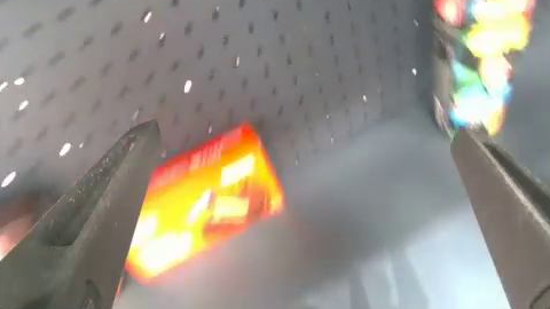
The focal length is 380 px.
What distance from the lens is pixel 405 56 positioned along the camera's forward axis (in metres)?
0.427

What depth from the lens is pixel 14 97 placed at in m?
0.280

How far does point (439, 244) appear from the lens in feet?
1.126

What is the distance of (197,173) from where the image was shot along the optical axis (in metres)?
0.356

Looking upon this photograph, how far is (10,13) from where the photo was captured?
0.250 m

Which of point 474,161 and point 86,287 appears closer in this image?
point 86,287

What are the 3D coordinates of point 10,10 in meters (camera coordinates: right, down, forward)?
(-0.176, -0.096, 0.249)

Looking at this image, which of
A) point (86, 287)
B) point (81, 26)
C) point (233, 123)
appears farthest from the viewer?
point (233, 123)

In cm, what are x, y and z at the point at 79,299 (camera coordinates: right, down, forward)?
(-3.8, 2.9, 7.3)

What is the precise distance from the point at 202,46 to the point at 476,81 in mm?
258

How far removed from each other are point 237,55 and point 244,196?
14.0cm

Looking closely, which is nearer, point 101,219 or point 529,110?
point 101,219

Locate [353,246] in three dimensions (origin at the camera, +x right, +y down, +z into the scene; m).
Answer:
(0.076, 0.089, 0.360)

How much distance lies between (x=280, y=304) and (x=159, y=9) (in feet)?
0.878

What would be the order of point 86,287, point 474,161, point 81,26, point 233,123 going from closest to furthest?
point 86,287 → point 474,161 → point 81,26 → point 233,123

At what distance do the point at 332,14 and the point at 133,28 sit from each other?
0.181 metres

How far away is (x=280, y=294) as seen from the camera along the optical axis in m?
0.341

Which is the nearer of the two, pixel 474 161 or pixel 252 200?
pixel 474 161

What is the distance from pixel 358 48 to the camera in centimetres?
39.4

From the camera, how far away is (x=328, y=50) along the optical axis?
38.0 cm

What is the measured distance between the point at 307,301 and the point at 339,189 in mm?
130

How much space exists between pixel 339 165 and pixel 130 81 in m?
0.244

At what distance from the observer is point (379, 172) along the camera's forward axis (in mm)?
418
